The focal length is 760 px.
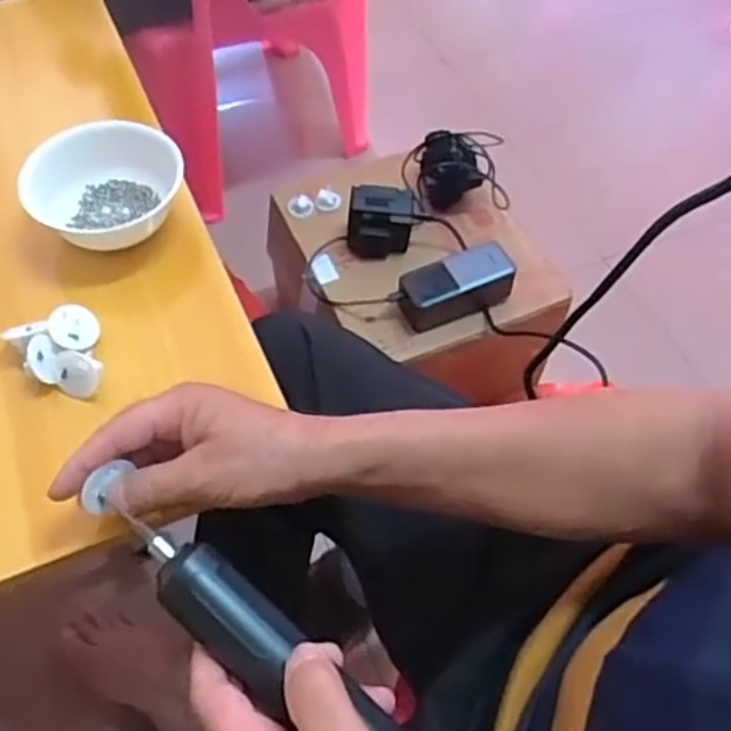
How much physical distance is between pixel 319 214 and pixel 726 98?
1125 mm

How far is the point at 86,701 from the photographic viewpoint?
847 millimetres

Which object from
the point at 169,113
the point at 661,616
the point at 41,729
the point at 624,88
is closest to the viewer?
the point at 661,616

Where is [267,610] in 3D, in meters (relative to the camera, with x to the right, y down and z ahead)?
(-0.048, 0.118, 0.384)

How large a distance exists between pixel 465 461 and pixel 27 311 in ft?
1.116

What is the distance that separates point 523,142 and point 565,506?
125.9 cm

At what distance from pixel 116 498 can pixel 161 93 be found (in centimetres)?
78.7

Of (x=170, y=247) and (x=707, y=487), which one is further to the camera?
(x=170, y=247)

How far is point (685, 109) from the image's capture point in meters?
1.577

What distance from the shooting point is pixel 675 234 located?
1284 mm

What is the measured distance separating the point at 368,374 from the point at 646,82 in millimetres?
1309

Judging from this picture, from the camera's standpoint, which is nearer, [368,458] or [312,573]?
[368,458]

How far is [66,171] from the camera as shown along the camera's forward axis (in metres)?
0.569

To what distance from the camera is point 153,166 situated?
0.576 meters

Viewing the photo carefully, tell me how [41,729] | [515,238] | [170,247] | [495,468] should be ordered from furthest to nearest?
1. [515,238]
2. [41,729]
3. [170,247]
4. [495,468]

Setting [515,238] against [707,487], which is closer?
[707,487]

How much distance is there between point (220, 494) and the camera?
40.3cm

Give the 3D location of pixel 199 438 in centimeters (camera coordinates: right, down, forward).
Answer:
(-8.9, 3.7, 41.0)

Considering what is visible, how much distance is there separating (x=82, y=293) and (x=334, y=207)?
0.461m

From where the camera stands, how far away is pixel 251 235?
1.182 metres

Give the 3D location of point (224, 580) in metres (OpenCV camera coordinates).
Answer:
(-0.070, 0.104, 0.386)

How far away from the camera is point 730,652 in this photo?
1.023 ft

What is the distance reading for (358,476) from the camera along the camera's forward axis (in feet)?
1.376
